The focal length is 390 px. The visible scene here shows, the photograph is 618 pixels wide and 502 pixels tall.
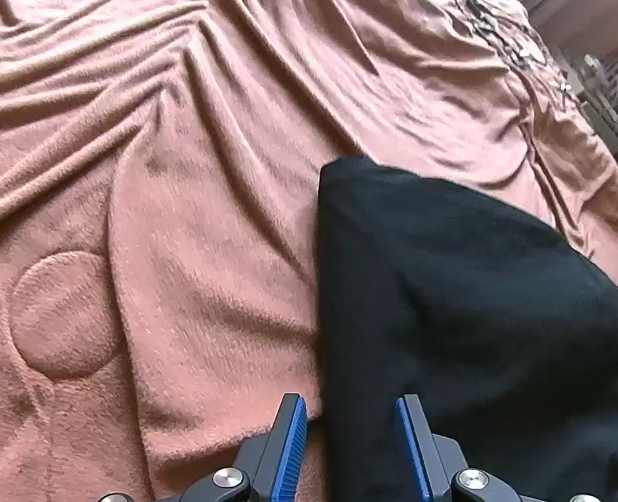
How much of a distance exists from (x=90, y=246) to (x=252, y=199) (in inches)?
3.22

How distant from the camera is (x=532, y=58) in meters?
0.593

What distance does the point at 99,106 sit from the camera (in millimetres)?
172

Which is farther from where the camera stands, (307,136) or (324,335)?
(307,136)

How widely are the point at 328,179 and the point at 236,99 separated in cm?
8.1

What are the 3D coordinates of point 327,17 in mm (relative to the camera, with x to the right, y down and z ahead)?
(12, -220, 314)

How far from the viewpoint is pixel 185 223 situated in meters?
0.173

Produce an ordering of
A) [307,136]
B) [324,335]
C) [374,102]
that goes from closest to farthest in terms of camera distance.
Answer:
[324,335], [307,136], [374,102]

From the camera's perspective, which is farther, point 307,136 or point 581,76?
point 581,76

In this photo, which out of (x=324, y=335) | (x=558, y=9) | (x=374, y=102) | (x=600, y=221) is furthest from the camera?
(x=558, y=9)

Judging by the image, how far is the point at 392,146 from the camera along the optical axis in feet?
0.905

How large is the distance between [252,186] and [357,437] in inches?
5.10

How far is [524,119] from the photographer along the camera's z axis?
1.380ft

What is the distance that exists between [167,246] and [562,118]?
22.08 inches

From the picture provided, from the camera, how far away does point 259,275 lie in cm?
17.8

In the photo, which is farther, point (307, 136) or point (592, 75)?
point (592, 75)

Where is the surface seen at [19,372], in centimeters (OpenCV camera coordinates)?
(-11.2, 4.0, 11.1)

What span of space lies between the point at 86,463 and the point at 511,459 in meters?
0.207

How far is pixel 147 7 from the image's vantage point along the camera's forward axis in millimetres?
224

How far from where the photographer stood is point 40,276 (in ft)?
0.433

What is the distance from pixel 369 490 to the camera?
134 mm

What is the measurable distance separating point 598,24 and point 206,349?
180.4 centimetres

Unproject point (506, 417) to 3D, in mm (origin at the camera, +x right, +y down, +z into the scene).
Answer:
(104, 86, 170)
